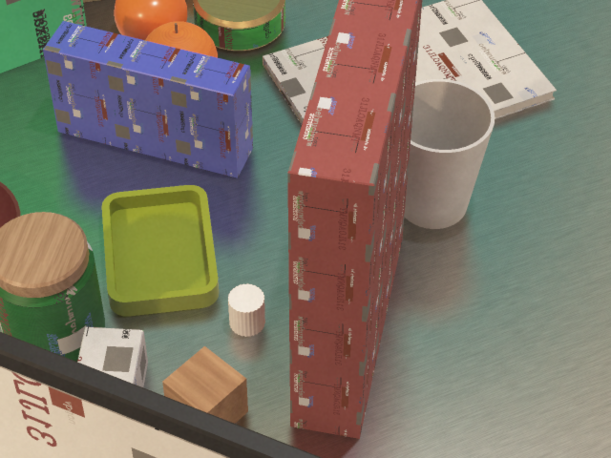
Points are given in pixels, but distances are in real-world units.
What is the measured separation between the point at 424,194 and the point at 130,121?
0.257m

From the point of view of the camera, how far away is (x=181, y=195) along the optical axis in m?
1.152

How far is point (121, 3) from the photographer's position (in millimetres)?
1252

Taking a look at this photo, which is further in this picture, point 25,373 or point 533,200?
point 533,200

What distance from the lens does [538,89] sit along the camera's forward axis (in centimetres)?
123.8

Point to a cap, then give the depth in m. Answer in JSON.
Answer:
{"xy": [246, 310], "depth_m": 1.052}

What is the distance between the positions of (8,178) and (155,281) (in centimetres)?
17.3

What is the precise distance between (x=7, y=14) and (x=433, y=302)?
454 millimetres

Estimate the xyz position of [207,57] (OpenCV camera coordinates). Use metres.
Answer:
(-0.079, -0.139, 1.138)

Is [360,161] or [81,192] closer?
[360,161]

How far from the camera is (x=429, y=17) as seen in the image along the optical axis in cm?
130.1

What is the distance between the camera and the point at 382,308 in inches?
40.70

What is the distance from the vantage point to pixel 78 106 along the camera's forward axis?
1.183 meters

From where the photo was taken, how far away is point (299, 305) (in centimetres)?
91.0

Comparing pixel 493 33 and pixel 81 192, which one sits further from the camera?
pixel 493 33

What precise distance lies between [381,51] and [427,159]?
0.201m

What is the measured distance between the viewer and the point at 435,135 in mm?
1148

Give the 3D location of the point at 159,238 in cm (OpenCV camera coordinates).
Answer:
(-11.8, 0.7, 113.5)
